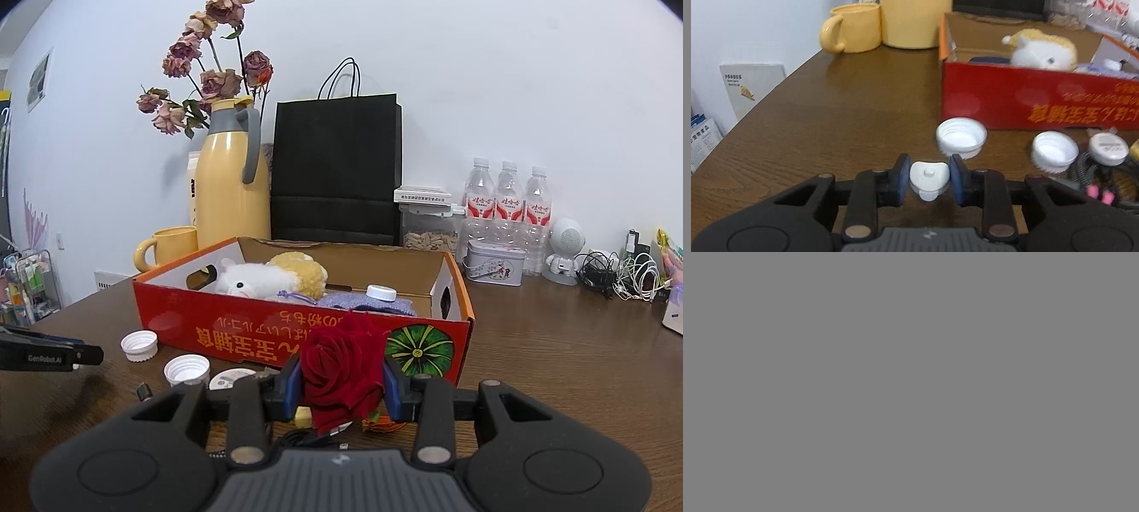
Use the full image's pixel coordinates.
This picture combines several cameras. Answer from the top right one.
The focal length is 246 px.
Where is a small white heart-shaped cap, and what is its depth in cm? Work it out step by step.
Pixel: (928, 177)
Edge pixels: (928, 202), (929, 162)
Size in pixels = sqrt((929 - 928)^2 + (202 - 162)^2) = 40 px
Actual size ≈ 2.1 cm
Distance from the camera = focal length * actual size / size in pixels = 246 * 2.1 / 40 = 12.9 cm
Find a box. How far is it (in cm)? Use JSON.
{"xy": [1047, 103], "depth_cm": 21.8}
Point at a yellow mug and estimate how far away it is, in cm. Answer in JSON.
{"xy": [853, 28], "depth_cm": 40.2}
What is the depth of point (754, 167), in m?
0.178
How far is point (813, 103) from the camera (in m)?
0.279
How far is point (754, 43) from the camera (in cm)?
75.0
